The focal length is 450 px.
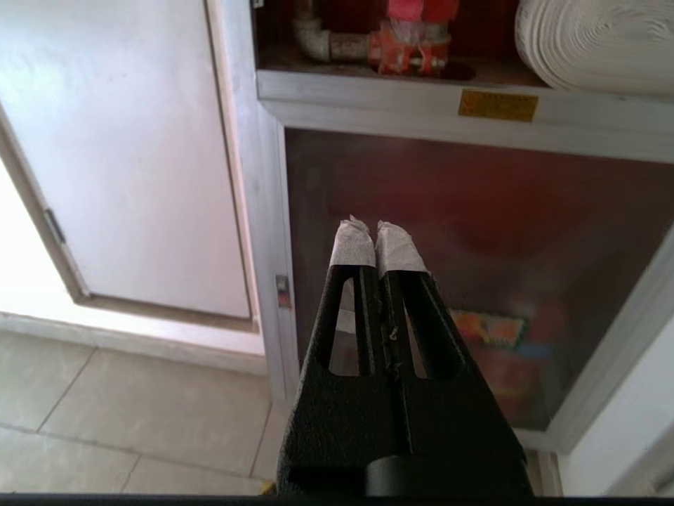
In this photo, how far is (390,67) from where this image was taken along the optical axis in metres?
0.610

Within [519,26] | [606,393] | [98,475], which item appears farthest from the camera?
[98,475]

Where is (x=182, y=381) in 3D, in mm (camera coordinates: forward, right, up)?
(1340, -460, -377)

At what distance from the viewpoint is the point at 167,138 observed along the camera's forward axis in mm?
936

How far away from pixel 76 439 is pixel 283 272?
0.847m

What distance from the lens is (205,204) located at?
3.385ft

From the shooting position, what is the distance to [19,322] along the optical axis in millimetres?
1421

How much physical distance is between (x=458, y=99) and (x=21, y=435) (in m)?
1.370

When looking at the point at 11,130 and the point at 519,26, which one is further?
the point at 11,130

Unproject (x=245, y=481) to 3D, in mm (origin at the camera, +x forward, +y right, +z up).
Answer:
(1132, -231, -569)

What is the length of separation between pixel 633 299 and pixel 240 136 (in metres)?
0.652

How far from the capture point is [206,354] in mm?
1354

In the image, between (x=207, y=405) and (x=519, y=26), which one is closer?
(x=519, y=26)

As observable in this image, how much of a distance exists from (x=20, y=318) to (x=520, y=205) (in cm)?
149.7

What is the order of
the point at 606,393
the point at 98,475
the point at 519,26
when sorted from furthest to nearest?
1. the point at 98,475
2. the point at 606,393
3. the point at 519,26

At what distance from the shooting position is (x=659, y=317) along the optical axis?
71.2 centimetres

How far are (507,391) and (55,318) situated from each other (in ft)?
4.281

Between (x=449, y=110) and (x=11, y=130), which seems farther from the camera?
(x=11, y=130)

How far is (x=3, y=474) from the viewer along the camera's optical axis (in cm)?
113.6

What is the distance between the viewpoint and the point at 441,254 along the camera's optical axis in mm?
731

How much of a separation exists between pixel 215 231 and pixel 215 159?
0.645 ft

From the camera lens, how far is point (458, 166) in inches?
24.73

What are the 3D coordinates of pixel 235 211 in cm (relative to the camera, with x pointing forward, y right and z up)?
(102.8, -23.1, 9.4)
